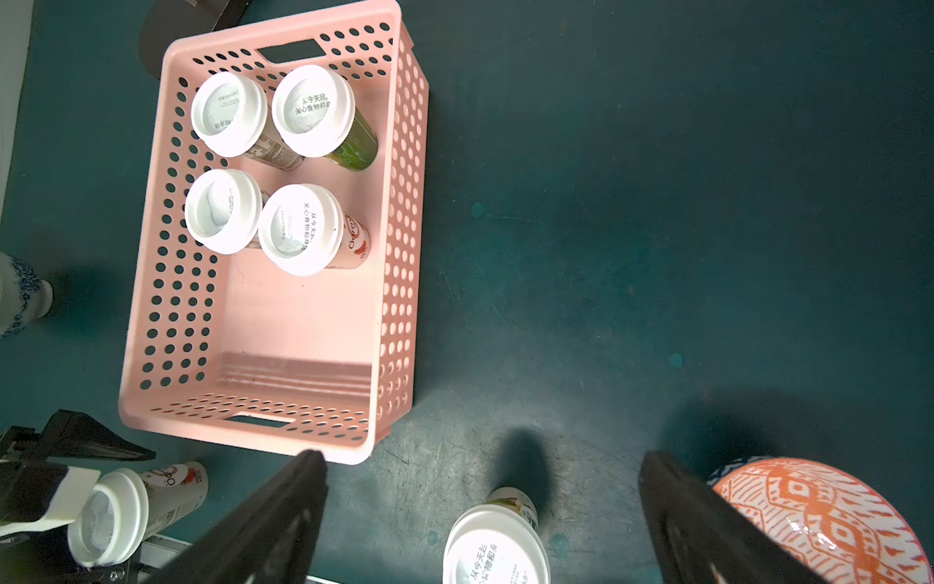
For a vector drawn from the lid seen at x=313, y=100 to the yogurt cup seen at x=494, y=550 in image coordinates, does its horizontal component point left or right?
right
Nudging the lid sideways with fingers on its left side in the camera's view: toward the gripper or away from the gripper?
toward the gripper
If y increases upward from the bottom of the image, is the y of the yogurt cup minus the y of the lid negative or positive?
negative
